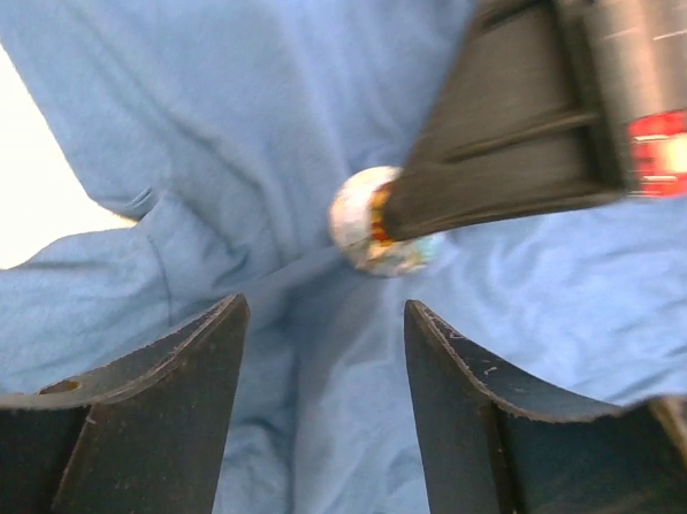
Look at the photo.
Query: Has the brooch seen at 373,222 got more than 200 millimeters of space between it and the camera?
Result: No.
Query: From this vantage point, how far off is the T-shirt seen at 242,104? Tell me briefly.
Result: The camera is 220 millimeters from the T-shirt seen at 242,104.
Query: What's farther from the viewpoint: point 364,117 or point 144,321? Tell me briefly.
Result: That would be point 364,117.
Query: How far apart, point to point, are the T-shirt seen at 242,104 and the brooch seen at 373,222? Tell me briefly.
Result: 100 millimeters or so.
